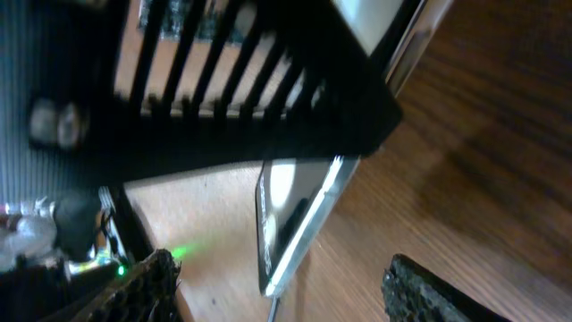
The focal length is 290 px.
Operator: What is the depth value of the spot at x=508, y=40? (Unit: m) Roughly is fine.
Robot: about 0.08 meters
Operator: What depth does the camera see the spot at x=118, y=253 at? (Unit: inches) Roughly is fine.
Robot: about 15 inches
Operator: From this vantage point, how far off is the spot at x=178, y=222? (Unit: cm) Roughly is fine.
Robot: about 29 centimeters
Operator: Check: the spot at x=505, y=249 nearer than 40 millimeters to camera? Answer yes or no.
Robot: no
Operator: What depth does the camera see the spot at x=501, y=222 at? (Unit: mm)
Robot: about 90 millimeters
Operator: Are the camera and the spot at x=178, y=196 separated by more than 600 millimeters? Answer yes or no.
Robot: no
